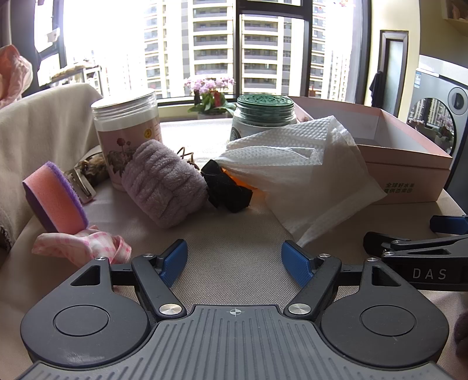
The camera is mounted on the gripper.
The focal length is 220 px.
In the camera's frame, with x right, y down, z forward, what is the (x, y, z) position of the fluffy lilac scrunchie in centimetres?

-5.8, -0.6, 17.5

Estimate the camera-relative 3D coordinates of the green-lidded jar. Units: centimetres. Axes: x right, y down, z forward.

2.6, -8.5, 22.1

